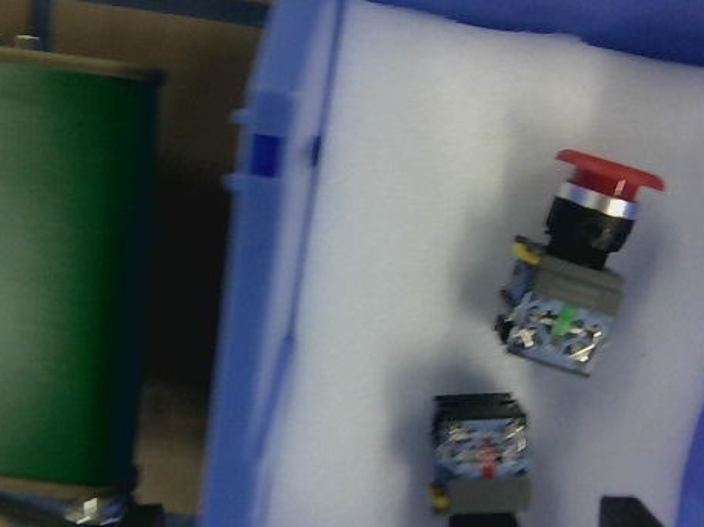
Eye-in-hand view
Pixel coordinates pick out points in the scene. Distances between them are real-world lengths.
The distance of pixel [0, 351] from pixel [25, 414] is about 25 mm.
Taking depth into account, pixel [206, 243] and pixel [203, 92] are 67 mm apart.
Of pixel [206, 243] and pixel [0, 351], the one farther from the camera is pixel [206, 243].
